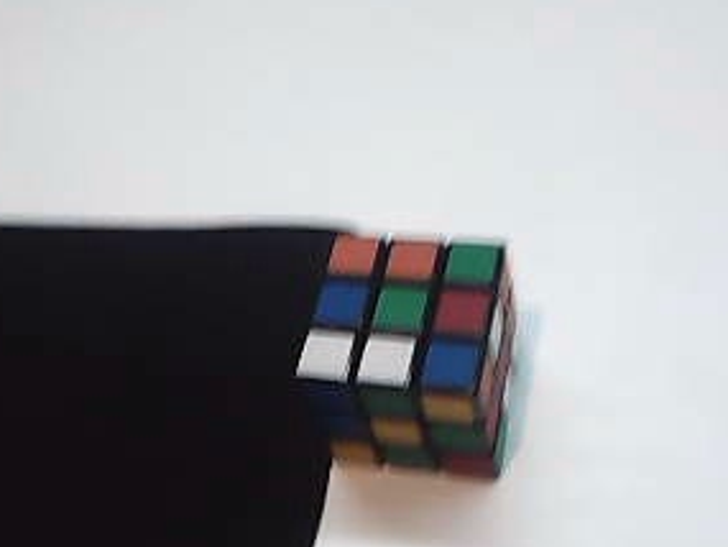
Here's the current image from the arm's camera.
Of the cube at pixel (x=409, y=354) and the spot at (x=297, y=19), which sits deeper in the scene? The spot at (x=297, y=19) is further away.
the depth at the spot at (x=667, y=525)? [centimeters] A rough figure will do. It's 36 centimeters away.
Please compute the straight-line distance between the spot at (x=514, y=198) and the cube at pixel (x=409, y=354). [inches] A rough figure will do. Just about 5 inches.
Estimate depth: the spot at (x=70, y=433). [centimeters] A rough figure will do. About 42 centimeters from the camera.
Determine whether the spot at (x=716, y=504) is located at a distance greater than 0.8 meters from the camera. No
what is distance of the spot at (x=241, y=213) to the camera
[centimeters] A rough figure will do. It's 47 centimeters away.
